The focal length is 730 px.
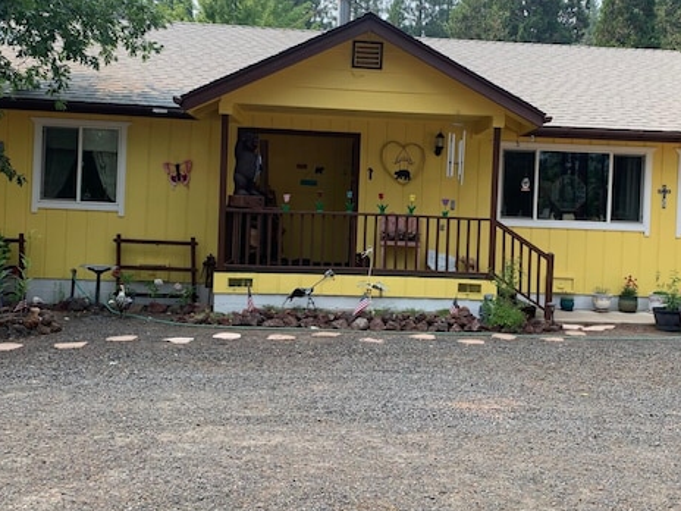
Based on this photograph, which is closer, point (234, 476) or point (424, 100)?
point (234, 476)

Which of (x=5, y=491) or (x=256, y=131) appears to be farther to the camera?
(x=256, y=131)

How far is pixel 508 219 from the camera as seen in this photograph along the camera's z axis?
10.2 meters

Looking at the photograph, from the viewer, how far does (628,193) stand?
10.1 meters

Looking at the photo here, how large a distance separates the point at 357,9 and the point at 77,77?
118 ft

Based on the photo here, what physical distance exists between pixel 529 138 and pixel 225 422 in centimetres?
675

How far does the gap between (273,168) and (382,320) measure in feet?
13.4

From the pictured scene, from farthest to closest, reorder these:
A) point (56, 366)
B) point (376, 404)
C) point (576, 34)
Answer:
point (576, 34), point (56, 366), point (376, 404)

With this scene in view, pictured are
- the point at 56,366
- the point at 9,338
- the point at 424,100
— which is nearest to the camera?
the point at 56,366

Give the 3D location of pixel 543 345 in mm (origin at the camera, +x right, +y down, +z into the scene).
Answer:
(2127, 943, 7610)

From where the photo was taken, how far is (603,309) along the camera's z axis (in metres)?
9.97

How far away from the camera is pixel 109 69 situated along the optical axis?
10697 mm

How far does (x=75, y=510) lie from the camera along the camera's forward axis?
3.32 metres

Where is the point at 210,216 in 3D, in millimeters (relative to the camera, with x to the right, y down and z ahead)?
(-1740, -527, 9919)

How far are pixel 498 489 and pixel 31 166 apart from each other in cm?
809

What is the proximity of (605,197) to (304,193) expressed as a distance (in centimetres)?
459

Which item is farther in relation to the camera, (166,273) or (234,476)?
(166,273)

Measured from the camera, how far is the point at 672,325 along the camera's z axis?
8.69 meters

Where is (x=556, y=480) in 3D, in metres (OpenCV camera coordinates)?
(1.11, 1.15, 3.74)

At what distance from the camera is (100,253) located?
980 cm

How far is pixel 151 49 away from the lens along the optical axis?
31.4 ft

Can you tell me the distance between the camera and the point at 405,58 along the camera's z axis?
8.66 meters

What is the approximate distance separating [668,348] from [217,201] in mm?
5776
